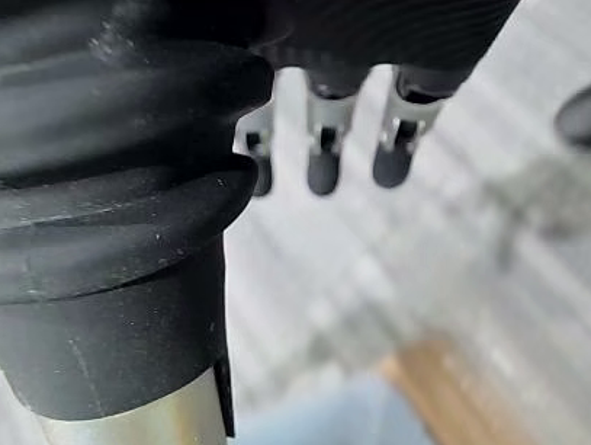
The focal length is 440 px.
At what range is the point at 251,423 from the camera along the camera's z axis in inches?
12.53

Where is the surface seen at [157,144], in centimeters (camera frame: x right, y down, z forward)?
(-1.8, -1.0, 5.7)

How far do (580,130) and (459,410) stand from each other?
0.357 meters

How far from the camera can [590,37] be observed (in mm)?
523

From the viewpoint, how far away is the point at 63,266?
0.056m

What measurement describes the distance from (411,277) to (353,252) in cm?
9.0

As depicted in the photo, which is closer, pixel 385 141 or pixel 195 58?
pixel 195 58

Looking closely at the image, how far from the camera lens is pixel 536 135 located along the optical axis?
546mm

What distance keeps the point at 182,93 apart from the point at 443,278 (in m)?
0.583

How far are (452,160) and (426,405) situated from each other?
30.3 centimetres

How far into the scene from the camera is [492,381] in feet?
1.859

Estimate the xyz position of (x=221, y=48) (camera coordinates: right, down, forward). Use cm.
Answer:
(-1.0, -2.4, 6.2)

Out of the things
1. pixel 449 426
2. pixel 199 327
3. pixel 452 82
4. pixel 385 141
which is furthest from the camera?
pixel 449 426

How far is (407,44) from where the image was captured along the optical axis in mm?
97

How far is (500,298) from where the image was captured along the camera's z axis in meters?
0.563

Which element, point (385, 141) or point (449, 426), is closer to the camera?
point (385, 141)

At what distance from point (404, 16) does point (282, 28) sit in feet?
0.094

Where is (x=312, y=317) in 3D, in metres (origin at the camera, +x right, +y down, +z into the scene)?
(0.027, 0.151, 0.694)

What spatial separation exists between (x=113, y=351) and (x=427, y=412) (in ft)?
1.676

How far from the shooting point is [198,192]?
0.207 ft

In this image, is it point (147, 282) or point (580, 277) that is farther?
point (580, 277)

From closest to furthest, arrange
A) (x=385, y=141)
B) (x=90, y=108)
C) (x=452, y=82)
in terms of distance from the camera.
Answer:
(x=90, y=108) < (x=452, y=82) < (x=385, y=141)

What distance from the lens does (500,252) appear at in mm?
563
